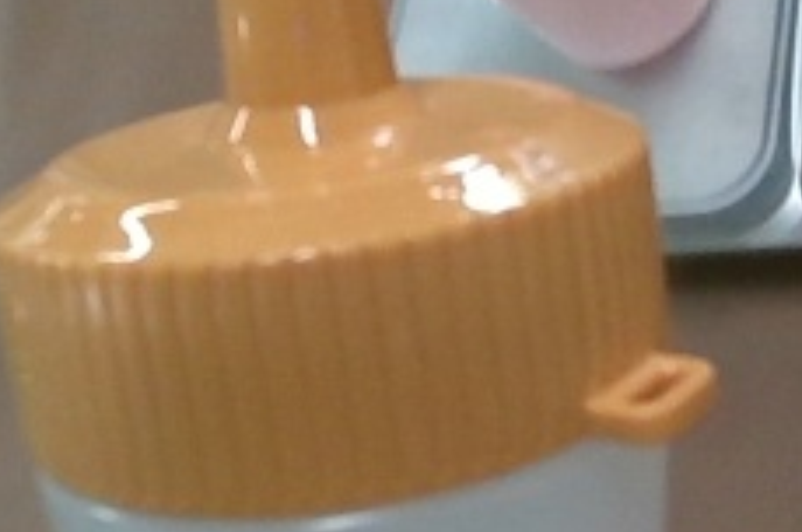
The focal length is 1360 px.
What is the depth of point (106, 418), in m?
0.10
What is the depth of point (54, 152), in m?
0.59
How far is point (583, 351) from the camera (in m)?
0.10
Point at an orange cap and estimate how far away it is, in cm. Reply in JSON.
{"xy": [348, 288], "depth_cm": 9.6}
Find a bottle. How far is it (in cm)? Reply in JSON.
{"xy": [355, 397], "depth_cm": 9.8}
